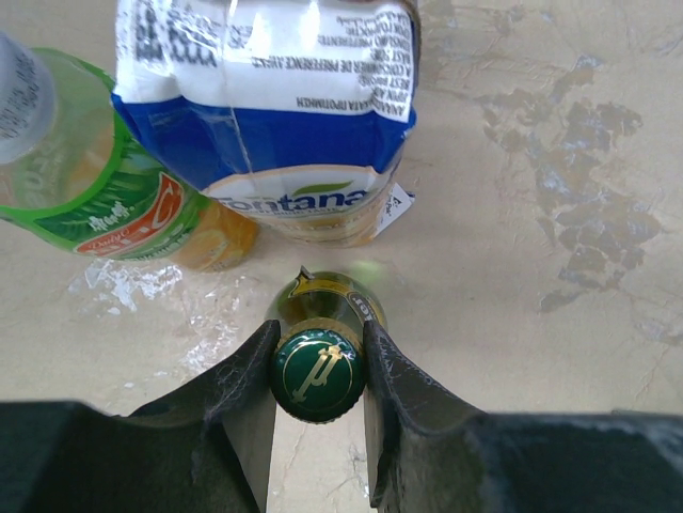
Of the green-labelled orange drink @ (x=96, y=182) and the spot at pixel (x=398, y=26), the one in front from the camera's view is the spot at pixel (x=398, y=26).
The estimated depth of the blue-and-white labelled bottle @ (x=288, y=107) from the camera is 76 millimeters.
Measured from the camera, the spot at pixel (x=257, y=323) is 296 millimeters away.
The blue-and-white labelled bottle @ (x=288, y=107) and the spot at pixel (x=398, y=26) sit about 24 millimeters from each other.
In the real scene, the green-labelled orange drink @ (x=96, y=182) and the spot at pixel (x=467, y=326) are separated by 257 millimeters, point to point.
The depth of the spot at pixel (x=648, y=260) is 314 millimeters.
